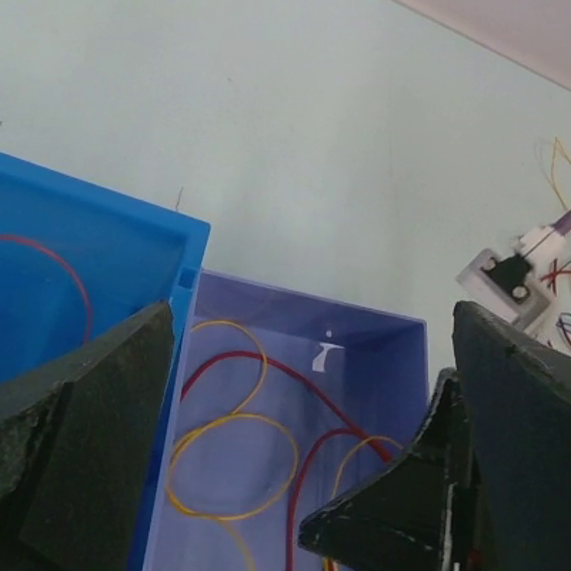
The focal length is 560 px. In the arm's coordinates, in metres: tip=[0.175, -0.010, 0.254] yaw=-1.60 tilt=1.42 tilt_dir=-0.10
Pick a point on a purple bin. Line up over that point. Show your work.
Purple bin: pixel (374, 374)
Going straight down, the gripper lands at: (156, 460)
Gap right in the picture ≈ 0.155 m
Gap up in the picture ≈ 0.072 m
Picture right, in the arm's axes = (cos(yaw), sin(yaw)) = (cos(-1.60), sin(-1.60)) = (-0.029, -1.000)
Picture up, in the arm's axes = (-sin(yaw), cos(yaw)) = (1.000, -0.029)
Move = gap right * picture right + gap up * picture up = 0.155 * (-0.029, -1.000) + 0.072 * (1.000, -0.029) = (0.068, -0.157) m
Goal = tip + move = (0.175, -0.010) + (0.068, -0.157) = (0.243, -0.167) m
Distance to move = sqrt(0.068^2 + (-0.157)^2) = 0.171 m
Lined up to begin with (within 0.02 m)? 0.171 >= 0.02, so no
